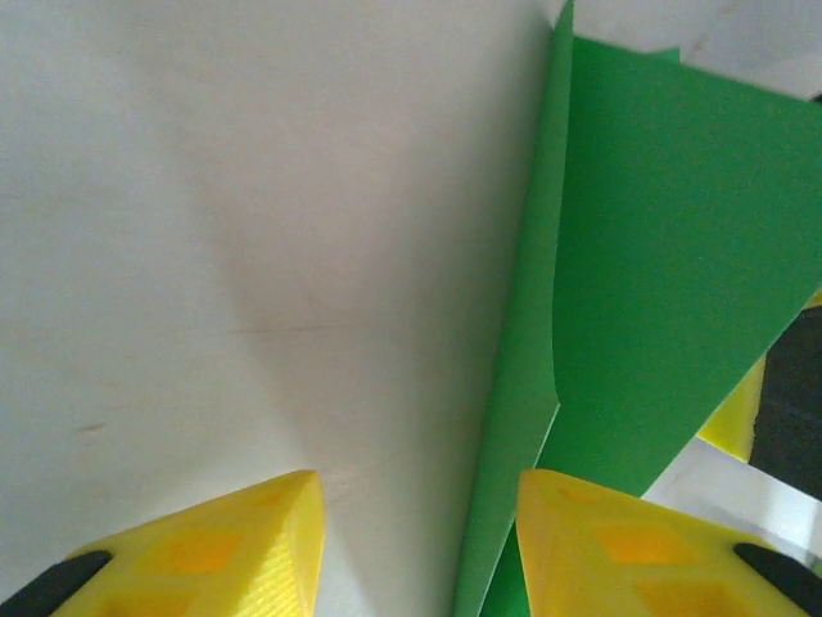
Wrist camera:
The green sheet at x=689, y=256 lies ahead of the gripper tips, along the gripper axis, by four centimetres.
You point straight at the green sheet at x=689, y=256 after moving six centimetres to the right and three centimetres up.
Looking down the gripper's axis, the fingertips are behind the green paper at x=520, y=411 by three centimetres.
